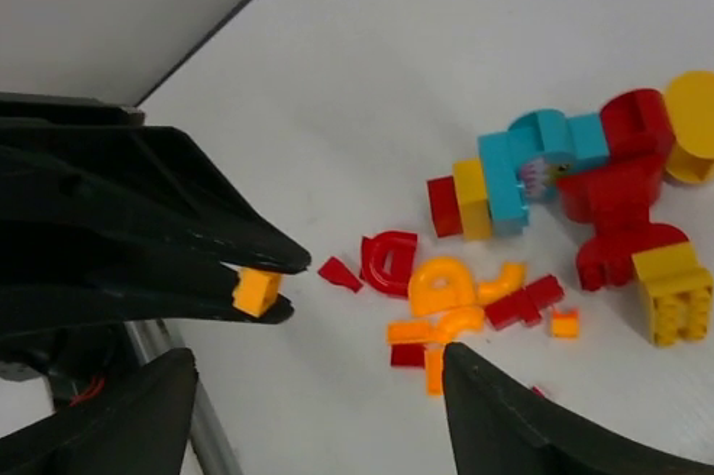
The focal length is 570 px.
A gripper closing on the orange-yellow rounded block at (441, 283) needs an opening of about 4.6 centimeters.
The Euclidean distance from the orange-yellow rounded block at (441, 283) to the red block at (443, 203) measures 6.5 centimeters.
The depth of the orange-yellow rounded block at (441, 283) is 42.5 centimeters.
